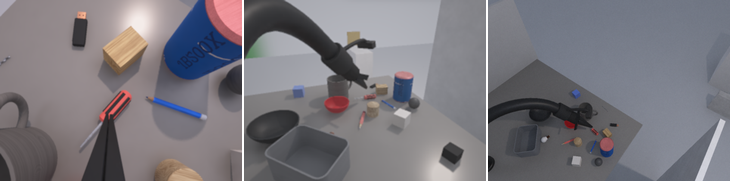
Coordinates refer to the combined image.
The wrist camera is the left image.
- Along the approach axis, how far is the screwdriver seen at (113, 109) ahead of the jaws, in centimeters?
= 3.2
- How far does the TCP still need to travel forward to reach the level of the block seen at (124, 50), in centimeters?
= 7.0
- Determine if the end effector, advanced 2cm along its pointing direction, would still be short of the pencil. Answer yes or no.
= Yes.
